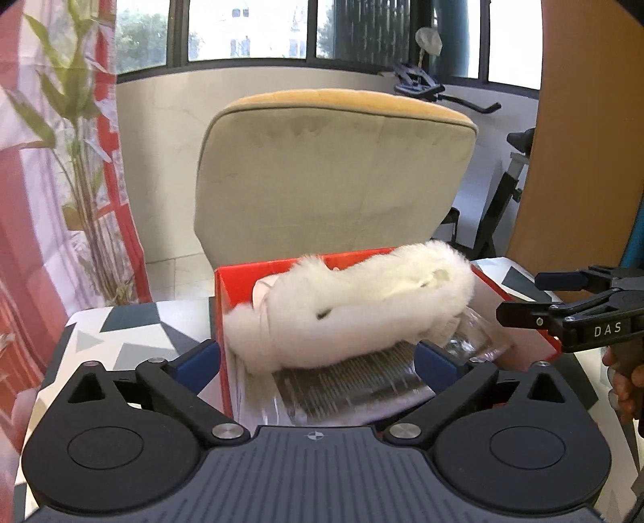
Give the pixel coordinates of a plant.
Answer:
(81,160)

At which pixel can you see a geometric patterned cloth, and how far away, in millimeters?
(133, 334), 390 millimeters

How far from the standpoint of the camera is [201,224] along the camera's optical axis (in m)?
0.442

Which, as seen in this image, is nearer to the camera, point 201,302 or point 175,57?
point 201,302

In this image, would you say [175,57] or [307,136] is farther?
[175,57]

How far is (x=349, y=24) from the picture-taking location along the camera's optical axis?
1.362 m

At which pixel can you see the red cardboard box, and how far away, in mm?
[241,277], 327 mm

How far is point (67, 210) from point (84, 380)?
1.732ft

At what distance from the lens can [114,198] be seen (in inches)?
23.26

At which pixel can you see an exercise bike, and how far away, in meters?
(502, 193), 0.946 meters

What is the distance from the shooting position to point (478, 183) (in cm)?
116.1

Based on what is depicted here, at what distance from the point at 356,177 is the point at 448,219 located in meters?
0.822

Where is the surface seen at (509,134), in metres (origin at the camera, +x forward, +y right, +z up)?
(0.843, 0.699, 0.494)

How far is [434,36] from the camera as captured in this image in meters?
1.305

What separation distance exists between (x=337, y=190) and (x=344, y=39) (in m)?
1.648

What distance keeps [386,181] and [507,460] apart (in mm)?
393

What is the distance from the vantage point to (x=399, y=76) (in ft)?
3.857

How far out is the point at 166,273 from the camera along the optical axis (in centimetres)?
147.3

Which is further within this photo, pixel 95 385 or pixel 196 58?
pixel 196 58

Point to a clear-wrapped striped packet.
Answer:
(354, 381)

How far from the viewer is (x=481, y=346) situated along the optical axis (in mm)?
271

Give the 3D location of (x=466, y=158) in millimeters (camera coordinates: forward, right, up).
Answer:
(417, 241, 182)
